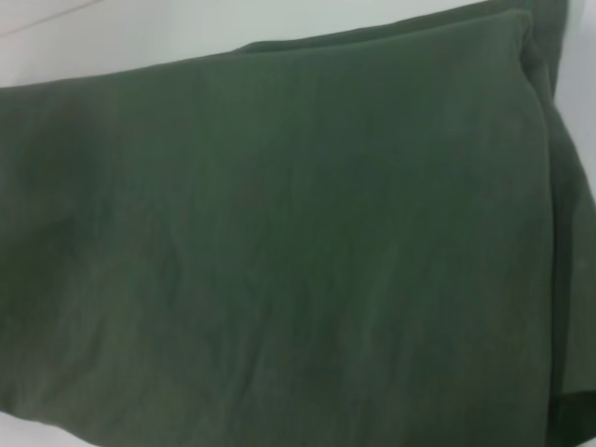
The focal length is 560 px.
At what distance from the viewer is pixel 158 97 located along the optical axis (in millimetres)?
364

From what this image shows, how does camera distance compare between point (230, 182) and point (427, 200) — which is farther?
point (230, 182)

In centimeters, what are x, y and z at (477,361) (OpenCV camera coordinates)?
(6.5, 5.1, 21.2)

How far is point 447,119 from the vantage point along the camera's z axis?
0.816 ft

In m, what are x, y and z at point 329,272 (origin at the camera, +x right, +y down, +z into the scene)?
(0.012, 0.022, 0.259)

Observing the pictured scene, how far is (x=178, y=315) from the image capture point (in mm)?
295

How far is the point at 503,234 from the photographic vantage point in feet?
0.730

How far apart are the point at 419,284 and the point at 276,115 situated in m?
0.129

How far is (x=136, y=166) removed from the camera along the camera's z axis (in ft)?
1.156

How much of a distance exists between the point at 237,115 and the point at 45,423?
20.4 centimetres

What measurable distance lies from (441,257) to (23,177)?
317mm

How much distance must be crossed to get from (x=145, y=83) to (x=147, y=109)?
0.022m

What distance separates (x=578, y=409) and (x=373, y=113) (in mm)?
153

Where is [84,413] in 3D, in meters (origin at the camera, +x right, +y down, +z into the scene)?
(-0.118, 0.101, 0.306)

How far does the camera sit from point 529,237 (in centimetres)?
21.8

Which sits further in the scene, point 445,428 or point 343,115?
point 343,115

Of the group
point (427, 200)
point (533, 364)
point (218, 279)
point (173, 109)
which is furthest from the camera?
point (173, 109)

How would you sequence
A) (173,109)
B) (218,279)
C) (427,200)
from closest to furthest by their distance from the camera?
(427,200) < (218,279) < (173,109)

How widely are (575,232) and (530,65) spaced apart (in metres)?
0.077

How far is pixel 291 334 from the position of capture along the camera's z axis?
25.7 cm

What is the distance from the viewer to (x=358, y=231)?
25.8 cm

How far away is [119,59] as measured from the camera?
0.401 m

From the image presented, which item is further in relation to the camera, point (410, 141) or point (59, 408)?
point (59, 408)
